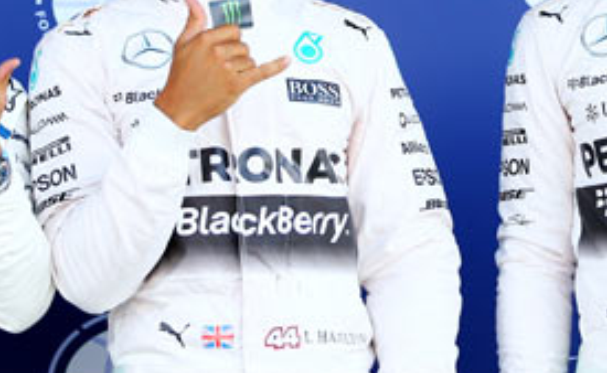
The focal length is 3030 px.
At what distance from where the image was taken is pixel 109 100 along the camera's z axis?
4994 mm

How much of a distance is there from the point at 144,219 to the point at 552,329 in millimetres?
905

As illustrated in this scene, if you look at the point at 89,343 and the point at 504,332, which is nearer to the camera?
the point at 504,332

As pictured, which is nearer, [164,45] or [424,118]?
[164,45]

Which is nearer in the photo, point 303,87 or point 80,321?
point 303,87

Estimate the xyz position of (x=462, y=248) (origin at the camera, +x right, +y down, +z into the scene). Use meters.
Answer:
(0.35, 0.14, 6.74)

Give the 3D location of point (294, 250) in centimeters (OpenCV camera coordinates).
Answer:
(-1, 10, 481)

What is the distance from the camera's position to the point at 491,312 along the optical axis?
6721 mm

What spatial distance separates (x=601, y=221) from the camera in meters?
4.98

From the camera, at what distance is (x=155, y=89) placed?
497 cm

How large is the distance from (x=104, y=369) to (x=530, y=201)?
160 centimetres

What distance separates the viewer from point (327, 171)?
4.93m

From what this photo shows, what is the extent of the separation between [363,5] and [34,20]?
75cm

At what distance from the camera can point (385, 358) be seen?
191 inches

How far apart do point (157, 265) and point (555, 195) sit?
73cm

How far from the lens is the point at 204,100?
442cm

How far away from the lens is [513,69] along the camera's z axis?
5.29 metres

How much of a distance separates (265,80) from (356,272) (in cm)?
35

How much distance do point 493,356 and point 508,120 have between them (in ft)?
5.11

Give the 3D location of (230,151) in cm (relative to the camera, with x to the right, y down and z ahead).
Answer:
(-12, -6, 489)

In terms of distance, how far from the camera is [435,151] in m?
6.77
